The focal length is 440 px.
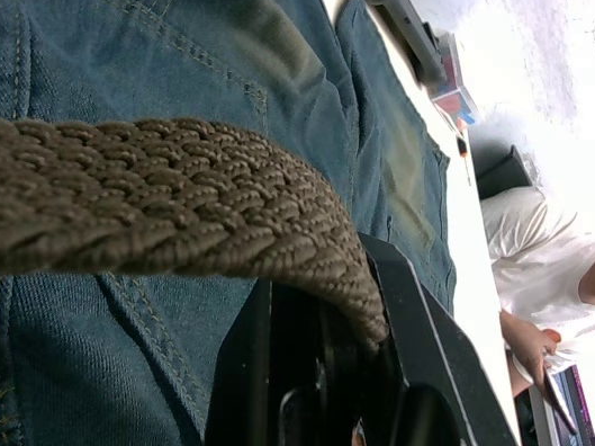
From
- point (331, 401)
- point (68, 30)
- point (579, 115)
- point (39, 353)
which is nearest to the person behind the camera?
point (331, 401)

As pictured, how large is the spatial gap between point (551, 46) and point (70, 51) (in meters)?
0.777

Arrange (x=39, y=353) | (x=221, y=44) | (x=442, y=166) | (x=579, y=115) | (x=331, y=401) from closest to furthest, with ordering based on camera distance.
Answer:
(x=331, y=401) → (x=39, y=353) → (x=221, y=44) → (x=442, y=166) → (x=579, y=115)

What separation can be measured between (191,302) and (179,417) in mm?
41

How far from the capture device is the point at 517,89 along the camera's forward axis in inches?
31.24

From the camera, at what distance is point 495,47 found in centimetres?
71.0

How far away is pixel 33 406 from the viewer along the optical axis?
119 millimetres

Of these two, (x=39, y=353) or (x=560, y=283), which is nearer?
(x=39, y=353)

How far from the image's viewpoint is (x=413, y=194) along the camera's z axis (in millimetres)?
457

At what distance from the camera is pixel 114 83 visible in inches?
6.80

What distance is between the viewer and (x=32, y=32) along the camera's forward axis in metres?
0.141

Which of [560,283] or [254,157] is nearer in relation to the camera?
[254,157]

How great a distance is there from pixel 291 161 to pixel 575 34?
2.680 feet

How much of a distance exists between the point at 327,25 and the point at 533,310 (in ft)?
2.931

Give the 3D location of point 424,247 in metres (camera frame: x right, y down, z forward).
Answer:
(0.130, 0.025, 0.451)

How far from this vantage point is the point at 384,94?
0.445 m

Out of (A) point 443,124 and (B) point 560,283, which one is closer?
(A) point 443,124

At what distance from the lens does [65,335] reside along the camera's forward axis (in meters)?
0.124

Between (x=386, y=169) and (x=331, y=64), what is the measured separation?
4.39 inches

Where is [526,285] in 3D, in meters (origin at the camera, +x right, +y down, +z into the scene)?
(0.508, 0.138, 0.960)

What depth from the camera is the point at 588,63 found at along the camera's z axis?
29.00 inches

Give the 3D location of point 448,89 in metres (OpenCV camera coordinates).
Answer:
(0.220, -0.195, 0.640)

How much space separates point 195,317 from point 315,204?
0.120m
